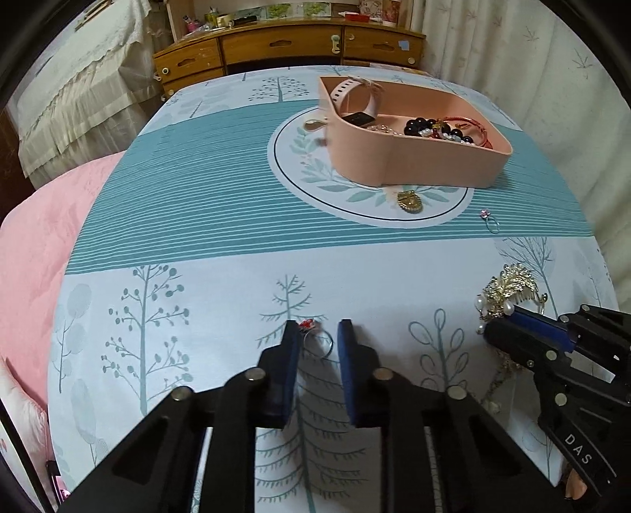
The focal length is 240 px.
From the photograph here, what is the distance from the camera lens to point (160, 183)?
19.3cm

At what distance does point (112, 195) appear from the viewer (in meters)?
0.20

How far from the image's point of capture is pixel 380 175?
0.550 ft

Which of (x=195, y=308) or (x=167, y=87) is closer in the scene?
(x=195, y=308)

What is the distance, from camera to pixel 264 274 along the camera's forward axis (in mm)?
146

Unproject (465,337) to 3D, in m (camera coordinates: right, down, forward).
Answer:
(0.093, 0.043, 0.124)

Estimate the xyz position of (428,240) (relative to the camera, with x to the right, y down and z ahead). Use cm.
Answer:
(8.0, -1.9, 15.6)

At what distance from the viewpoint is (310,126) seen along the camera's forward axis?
0.18m

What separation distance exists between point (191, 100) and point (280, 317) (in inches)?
15.46

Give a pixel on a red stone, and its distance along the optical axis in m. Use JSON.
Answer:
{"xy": [318, 340], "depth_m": 0.127}

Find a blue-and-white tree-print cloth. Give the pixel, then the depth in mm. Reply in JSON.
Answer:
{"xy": [197, 197], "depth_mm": 179}

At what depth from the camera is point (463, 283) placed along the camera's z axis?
0.14 m

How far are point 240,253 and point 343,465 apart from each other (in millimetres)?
141

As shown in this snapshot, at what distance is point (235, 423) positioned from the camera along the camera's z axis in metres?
0.06

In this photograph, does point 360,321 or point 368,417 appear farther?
point 360,321

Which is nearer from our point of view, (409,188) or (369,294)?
(369,294)

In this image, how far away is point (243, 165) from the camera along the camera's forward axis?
0.640 ft

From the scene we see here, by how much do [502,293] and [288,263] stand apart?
0.14 metres

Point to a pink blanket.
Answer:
[36,237]

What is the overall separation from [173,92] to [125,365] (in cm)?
122.9
